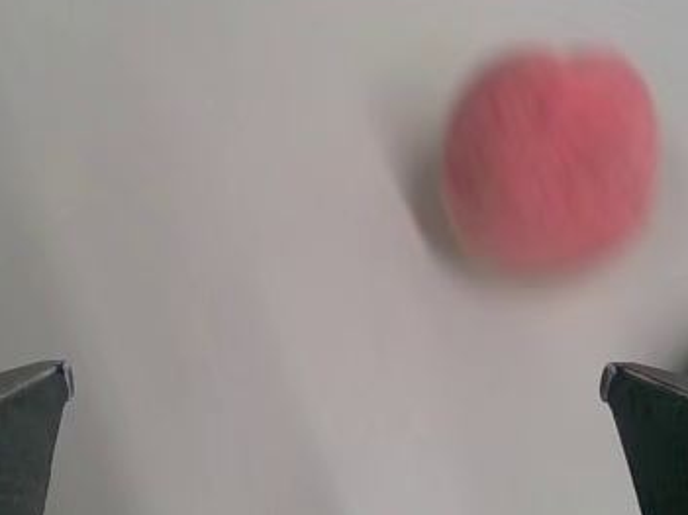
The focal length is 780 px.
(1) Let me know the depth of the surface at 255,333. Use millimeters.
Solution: About 236 millimeters from the camera.
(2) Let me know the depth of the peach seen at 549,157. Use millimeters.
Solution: About 202 millimeters from the camera.
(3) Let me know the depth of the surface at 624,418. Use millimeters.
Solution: About 101 millimeters from the camera.
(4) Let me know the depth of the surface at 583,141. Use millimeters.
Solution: About 201 millimeters from the camera.
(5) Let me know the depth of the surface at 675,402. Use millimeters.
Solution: About 89 millimeters from the camera.
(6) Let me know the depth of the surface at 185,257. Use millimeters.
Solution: About 248 millimeters from the camera.
